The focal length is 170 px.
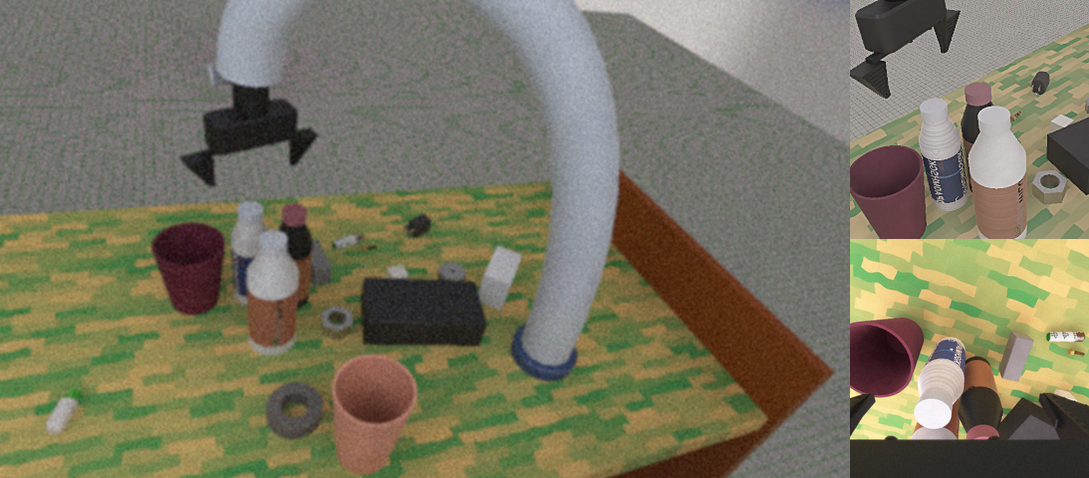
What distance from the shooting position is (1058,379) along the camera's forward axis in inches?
11.62

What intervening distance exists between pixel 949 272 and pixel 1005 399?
8.79 inches

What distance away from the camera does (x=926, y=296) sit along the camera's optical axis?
0.243 m

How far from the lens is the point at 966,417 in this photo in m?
0.171

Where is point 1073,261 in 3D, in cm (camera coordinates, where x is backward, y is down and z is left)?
(-22.7, -12.7, -13.5)

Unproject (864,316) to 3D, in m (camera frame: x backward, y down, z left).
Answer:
(-0.253, -0.062, 0.154)

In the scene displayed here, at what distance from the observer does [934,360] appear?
18.6 cm

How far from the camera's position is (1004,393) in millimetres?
305

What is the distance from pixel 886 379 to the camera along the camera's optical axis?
215mm

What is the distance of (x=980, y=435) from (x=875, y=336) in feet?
0.615

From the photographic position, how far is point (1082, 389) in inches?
11.93

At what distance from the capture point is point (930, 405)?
0.453 ft

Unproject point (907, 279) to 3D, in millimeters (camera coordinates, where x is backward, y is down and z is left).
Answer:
(-234, -108, 84)

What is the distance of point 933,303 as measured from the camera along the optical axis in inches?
9.70

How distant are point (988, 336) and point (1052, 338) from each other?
0.091 metres

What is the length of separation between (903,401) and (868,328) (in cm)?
15.5
